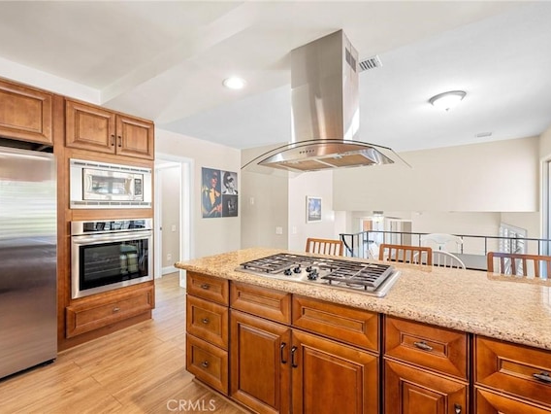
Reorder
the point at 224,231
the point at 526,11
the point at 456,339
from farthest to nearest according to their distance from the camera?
the point at 224,231
the point at 526,11
the point at 456,339

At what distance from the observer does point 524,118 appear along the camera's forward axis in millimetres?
3507

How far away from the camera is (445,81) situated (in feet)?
8.13

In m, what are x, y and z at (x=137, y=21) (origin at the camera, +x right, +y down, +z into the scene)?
(-0.88, -1.18, 1.73)

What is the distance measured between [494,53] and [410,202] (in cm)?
377

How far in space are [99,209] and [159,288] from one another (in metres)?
2.20

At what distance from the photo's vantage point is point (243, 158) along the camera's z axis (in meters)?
5.05

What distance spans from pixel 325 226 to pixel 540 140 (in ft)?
12.3

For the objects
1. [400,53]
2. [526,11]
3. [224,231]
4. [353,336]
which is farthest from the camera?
[224,231]

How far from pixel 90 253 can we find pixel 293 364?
7.20 ft

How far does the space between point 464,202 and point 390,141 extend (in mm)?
1863

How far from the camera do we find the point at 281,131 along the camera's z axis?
4.01 m

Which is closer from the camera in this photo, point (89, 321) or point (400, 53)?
point (400, 53)

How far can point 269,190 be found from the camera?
4.76m

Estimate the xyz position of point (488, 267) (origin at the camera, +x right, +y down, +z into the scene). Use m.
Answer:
(1.49, 0.43, 1.90)

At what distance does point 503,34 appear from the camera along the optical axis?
1.82 m

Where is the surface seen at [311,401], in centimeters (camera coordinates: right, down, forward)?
(19, 102, 143)

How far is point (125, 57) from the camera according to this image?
2.14m

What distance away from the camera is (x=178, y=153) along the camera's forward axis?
4090mm

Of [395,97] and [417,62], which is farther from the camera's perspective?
[395,97]

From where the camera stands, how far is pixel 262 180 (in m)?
4.81

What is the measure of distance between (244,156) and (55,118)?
2974mm

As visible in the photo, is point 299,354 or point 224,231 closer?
point 299,354
